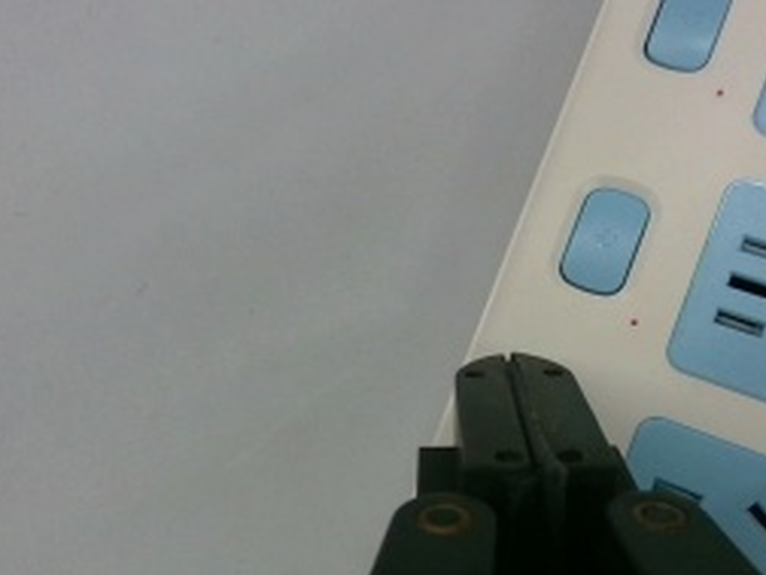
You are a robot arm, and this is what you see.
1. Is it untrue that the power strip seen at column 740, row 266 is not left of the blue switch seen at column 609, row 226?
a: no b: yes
a
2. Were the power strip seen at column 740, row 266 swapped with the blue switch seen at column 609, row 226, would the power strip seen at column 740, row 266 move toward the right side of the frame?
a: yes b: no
b
